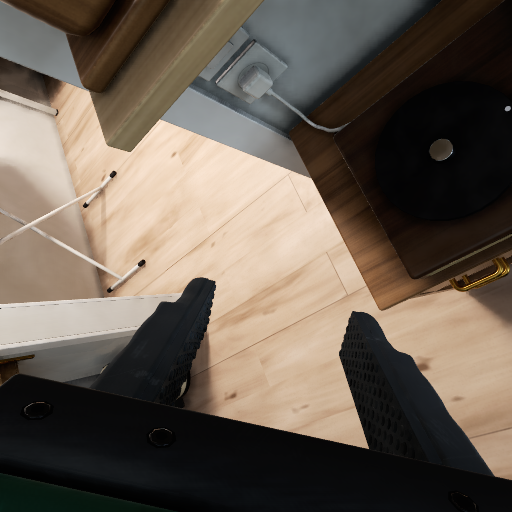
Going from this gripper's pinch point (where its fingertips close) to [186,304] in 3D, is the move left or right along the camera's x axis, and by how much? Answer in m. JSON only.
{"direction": "left", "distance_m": 0.036}

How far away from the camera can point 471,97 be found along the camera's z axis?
19.22 inches

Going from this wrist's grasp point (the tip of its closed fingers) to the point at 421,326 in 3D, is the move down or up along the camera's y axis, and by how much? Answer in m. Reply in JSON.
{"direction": "down", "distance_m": 0.210}

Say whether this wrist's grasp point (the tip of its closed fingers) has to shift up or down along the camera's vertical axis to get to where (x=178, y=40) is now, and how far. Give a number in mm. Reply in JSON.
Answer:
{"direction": "up", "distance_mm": 181}

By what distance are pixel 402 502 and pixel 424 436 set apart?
1.66 inches

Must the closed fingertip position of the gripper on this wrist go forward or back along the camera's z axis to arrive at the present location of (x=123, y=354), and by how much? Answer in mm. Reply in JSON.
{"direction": "back", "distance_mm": 79}

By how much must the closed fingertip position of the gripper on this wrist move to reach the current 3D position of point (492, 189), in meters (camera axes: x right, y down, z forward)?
(0.276, -0.110, 0.289)

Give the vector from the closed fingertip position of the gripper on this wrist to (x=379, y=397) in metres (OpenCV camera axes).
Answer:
(0.029, 0.016, -0.058)

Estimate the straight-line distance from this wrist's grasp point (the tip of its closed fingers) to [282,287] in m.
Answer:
1.483

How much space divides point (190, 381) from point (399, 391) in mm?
1983

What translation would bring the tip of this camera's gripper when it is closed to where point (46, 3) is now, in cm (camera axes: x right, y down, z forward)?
(-14.8, -19.6, 7.3)

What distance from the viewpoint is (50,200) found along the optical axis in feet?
8.240

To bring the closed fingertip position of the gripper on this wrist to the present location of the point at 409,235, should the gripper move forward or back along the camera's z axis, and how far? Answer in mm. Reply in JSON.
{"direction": "forward", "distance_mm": 359}

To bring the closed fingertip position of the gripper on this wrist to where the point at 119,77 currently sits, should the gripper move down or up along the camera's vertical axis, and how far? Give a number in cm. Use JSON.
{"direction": "up", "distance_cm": 17.4}

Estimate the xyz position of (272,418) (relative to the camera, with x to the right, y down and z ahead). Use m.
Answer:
(0.071, 0.698, 1.669)

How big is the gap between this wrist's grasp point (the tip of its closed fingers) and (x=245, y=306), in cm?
160.5

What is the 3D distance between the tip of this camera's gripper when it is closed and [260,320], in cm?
156.0

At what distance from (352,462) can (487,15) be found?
61.3 cm

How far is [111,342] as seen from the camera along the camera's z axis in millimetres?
1673

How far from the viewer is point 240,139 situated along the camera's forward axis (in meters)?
0.699
